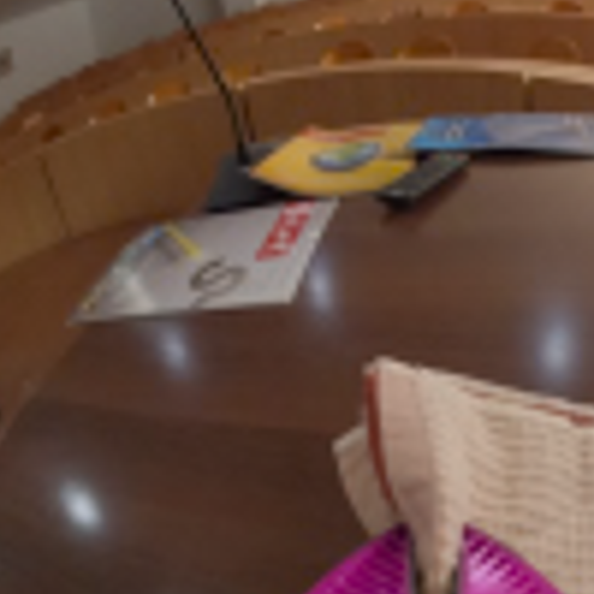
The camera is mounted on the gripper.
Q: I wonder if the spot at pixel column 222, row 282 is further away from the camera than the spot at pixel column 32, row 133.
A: nope
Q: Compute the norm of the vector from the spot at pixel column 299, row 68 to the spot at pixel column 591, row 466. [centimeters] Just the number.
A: 394.7
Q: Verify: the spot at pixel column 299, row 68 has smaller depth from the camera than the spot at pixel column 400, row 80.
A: nope
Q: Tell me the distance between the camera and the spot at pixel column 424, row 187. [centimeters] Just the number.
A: 55.8
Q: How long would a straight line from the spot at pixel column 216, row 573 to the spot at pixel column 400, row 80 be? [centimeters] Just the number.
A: 234.9
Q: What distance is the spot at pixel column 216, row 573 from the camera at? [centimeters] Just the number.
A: 25.4
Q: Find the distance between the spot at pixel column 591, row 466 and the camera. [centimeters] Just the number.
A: 22.3
